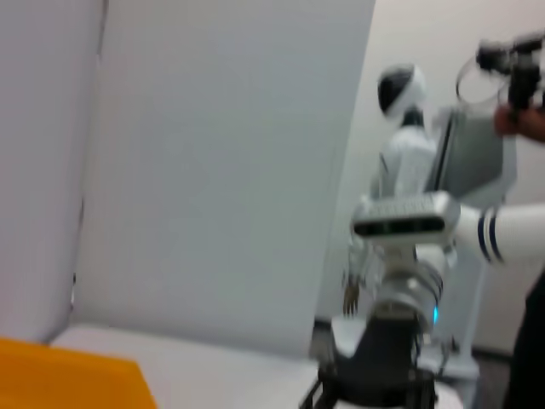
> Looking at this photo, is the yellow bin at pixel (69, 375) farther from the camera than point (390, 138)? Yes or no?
No.
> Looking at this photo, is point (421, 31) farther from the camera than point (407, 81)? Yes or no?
Yes.
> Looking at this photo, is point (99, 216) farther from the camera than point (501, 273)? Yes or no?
No.
